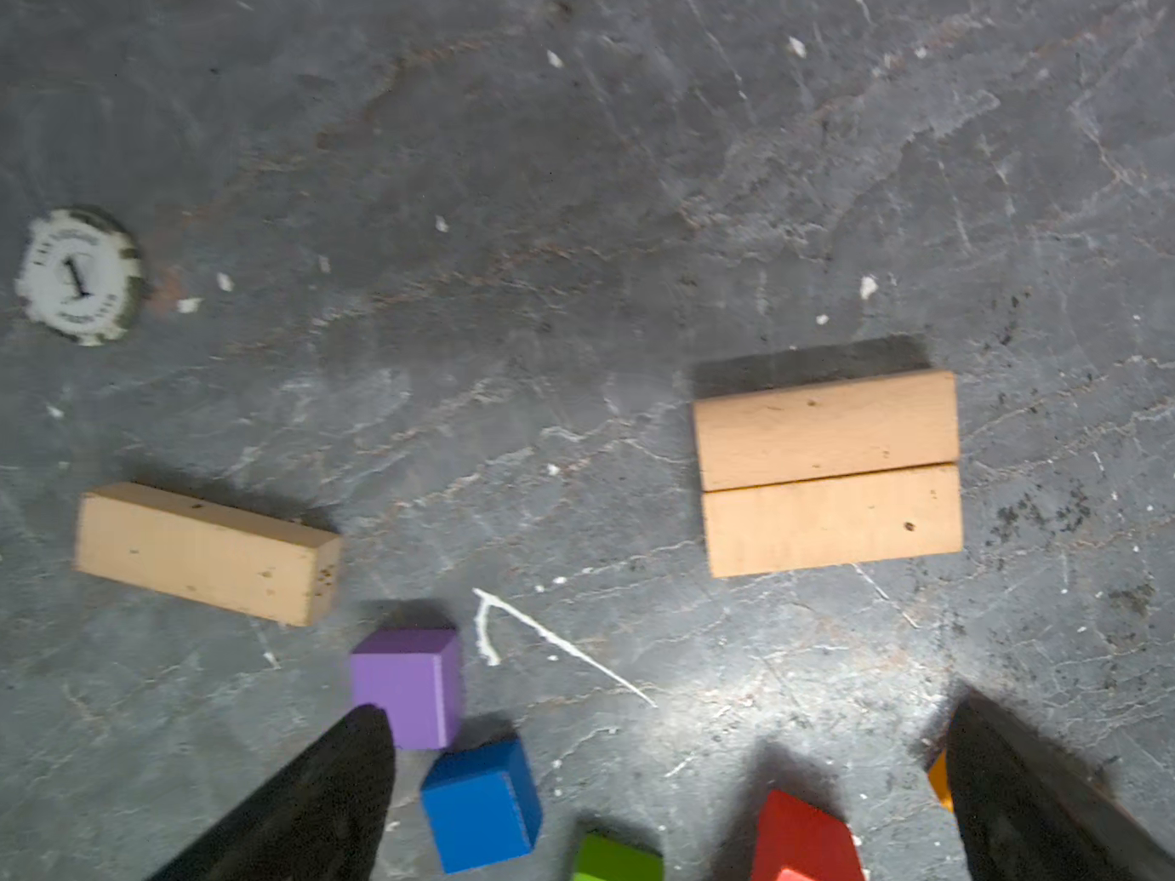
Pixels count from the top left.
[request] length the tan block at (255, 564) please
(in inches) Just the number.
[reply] 3
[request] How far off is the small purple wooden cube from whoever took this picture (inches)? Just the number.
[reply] 7
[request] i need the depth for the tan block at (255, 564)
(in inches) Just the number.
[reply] 7
